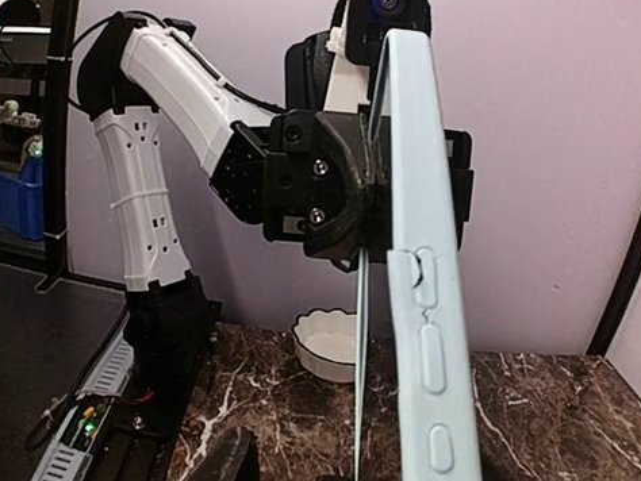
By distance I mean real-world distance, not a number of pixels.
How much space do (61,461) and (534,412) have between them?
0.607 metres

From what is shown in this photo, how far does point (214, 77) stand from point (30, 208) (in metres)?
0.589

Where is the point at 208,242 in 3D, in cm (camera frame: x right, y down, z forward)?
(-17.5, 0.4, 71.6)

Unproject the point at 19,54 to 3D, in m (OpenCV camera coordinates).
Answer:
(-0.544, -0.320, 0.663)

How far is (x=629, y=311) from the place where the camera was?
0.739 m

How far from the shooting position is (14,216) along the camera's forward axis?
77.0cm

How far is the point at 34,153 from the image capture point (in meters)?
0.957

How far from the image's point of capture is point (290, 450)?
483 mm

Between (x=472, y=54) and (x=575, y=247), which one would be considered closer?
(x=472, y=54)

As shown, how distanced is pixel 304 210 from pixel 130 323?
1.117ft

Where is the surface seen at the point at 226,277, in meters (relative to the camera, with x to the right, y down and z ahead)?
(-0.151, 0.060, 0.736)

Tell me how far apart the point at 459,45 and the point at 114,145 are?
485mm

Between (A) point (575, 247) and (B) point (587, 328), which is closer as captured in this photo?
(A) point (575, 247)

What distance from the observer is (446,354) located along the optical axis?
2.72 inches

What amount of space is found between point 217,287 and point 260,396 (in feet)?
0.778

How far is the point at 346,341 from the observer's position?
68.4 centimetres

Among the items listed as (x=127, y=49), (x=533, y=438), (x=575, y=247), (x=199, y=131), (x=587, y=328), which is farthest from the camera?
(x=587, y=328)

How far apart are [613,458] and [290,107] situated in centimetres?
60.4

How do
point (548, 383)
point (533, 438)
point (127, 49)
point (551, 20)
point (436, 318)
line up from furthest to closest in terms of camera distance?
point (548, 383), point (551, 20), point (533, 438), point (127, 49), point (436, 318)

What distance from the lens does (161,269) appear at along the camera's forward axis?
1.528 feet

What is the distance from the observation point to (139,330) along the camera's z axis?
18.30 inches

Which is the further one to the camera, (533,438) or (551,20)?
(551,20)

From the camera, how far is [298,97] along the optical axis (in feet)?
1.001
